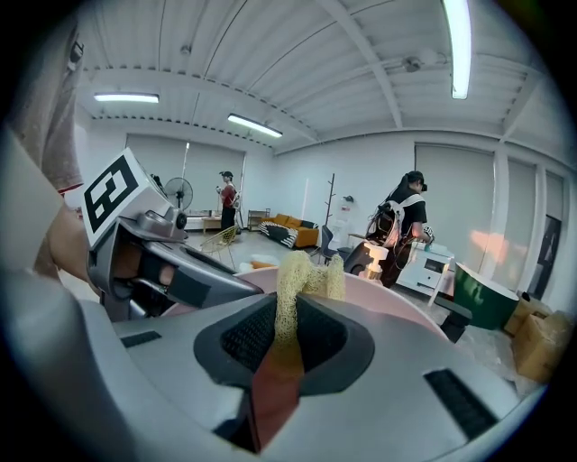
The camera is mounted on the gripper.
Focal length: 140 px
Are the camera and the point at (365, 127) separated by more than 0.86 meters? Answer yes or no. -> Yes
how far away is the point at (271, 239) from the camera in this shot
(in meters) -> I'd estimate 3.70 meters.
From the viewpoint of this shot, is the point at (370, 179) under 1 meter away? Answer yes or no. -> No
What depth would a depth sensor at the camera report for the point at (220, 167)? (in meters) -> I'd estimate 3.59 meters.
